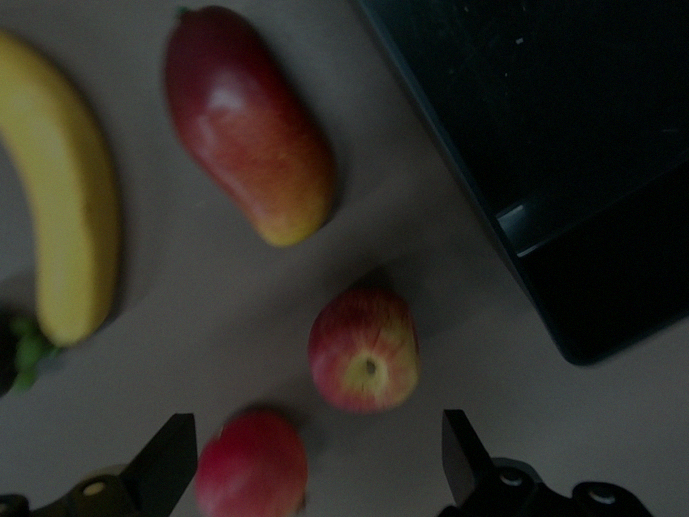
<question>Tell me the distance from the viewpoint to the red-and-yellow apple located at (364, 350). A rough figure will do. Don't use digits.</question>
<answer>Nine inches</answer>
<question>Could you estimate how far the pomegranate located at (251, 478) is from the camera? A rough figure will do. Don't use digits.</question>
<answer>Ten inches</answer>
